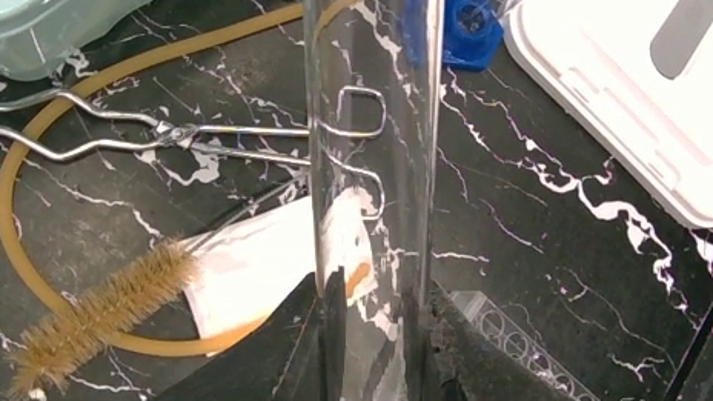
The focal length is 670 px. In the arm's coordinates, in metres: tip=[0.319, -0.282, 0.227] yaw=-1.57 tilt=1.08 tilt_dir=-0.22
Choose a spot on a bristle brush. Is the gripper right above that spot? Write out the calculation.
Bristle brush: at (66, 338)
Spot straight below the gripper: (230, 301)
Error right in the picture ~ -0.074 m
Error up in the picture ~ -0.018 m
Picture right, in the arm's axes = (cos(yaw), sin(yaw)) = (cos(-1.57), sin(-1.57)) = (0.001, -1.000)
Picture up, in the arm's axes = (-sin(yaw), cos(yaw)) = (1.000, 0.001)
Move = error right * picture right + error up * picture up = -0.074 * (0.001, -1.000) + (-0.018) * (1.000, 0.001) = (-0.018, 0.074) m
Goal = tip + move = (0.319, -0.282) + (-0.018, 0.074) = (0.301, -0.208) m
Length of the move = sqrt((-0.018)**2 + 0.074**2) = 0.076 m
Lined up (within 0.02 m)? 0.076 >= 0.02, so no
